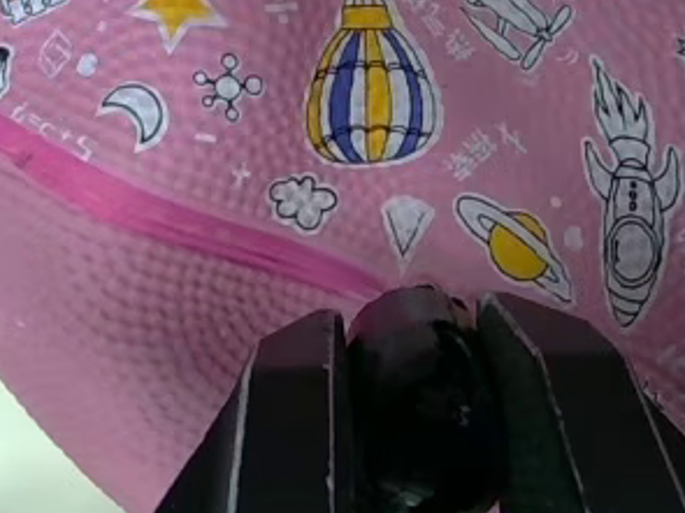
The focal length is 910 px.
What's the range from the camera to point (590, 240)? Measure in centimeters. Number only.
11.1
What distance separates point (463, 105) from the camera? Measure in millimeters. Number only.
117
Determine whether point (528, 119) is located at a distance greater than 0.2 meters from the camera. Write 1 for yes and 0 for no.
0
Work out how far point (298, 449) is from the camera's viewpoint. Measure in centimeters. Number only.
7.0
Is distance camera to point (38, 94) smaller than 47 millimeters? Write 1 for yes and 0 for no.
0
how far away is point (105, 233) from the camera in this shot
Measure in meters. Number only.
0.110
